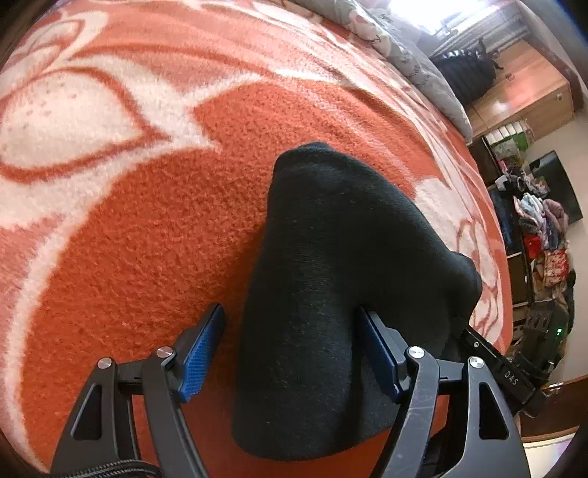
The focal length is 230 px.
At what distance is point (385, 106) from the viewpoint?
33.0cm

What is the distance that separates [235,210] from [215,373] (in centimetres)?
10.3

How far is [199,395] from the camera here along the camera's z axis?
0.10 m

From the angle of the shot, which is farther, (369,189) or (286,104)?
(286,104)

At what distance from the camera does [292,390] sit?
0.08 meters

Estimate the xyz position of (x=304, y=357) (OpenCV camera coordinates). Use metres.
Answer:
(0.007, 0.047, 0.087)

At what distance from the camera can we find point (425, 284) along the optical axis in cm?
11.9

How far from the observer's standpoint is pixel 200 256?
127mm

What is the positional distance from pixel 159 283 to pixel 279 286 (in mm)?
69

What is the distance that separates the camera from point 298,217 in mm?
106

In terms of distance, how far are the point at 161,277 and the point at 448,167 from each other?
0.59 meters

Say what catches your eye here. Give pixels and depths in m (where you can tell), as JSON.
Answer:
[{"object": "black pants", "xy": [330, 287], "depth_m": 0.102}, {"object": "grey patterned quilt", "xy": [411, 48]}]

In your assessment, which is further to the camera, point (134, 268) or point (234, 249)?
point (234, 249)

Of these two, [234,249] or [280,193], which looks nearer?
[280,193]

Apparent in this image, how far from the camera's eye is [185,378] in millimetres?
62

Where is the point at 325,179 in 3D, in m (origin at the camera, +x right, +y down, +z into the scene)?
(0.018, -0.033, 0.109)

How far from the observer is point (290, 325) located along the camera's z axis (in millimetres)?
92

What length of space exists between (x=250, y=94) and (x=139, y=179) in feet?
0.46
